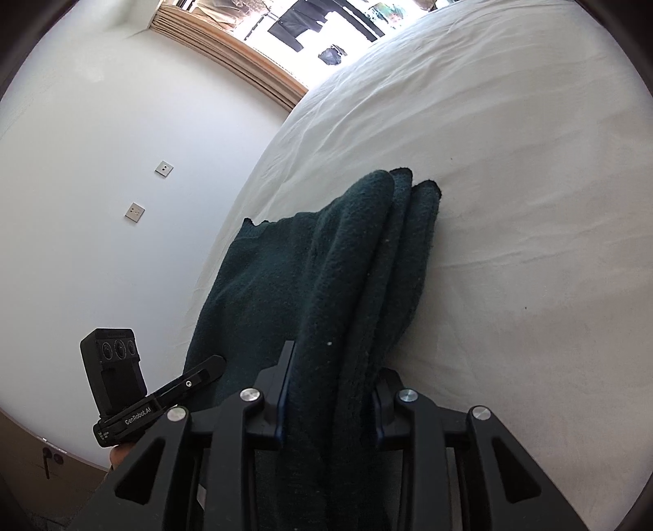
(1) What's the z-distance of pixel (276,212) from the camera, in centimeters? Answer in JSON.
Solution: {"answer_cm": 35.9}
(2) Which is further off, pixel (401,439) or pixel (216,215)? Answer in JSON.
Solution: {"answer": "pixel (216,215)"}
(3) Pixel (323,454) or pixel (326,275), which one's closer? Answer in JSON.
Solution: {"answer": "pixel (323,454)"}
